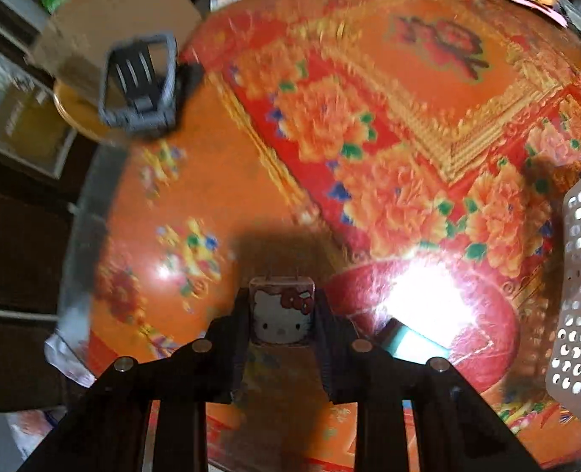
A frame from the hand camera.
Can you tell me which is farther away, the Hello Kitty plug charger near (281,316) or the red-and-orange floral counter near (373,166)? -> the red-and-orange floral counter
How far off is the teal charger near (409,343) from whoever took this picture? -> 0.139 m
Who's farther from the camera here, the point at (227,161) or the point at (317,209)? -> the point at (227,161)
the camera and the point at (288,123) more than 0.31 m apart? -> no
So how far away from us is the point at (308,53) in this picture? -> 0.247 m
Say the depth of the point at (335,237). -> 0.200 m
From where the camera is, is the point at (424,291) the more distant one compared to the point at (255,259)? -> no
